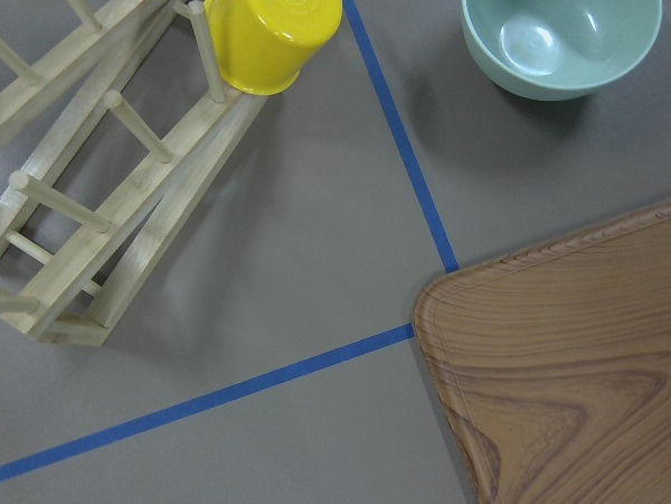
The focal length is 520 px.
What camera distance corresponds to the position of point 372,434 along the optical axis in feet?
1.15

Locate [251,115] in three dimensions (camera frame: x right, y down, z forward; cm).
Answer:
(-6.2, -10.0, 38.5)

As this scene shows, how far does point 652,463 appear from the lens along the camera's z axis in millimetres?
332

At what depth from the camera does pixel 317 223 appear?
0.38 m

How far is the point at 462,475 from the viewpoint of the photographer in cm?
34.3

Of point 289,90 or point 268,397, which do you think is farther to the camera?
point 289,90

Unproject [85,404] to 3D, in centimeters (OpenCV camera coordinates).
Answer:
(-17.3, 10.6, 35.6)

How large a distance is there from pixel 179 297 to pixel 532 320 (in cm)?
24.5

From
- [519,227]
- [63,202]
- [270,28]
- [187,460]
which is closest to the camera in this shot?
[63,202]

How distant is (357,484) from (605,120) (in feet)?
1.04

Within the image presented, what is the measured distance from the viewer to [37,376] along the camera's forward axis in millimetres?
361

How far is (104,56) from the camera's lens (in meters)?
0.39

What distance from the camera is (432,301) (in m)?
0.35

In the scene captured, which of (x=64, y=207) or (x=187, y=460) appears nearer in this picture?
(x=64, y=207)

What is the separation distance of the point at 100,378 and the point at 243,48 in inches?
9.48

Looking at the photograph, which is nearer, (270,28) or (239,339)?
(270,28)

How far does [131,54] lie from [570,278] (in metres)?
0.35

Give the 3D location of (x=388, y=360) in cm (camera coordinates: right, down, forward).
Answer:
(3.7, 7.5, 35.9)

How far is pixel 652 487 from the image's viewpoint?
1.080 feet

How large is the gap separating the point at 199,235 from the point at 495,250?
0.702 feet

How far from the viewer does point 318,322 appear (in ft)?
1.20

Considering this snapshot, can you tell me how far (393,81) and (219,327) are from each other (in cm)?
22.5

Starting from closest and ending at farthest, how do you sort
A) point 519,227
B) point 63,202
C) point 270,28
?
1. point 63,202
2. point 270,28
3. point 519,227
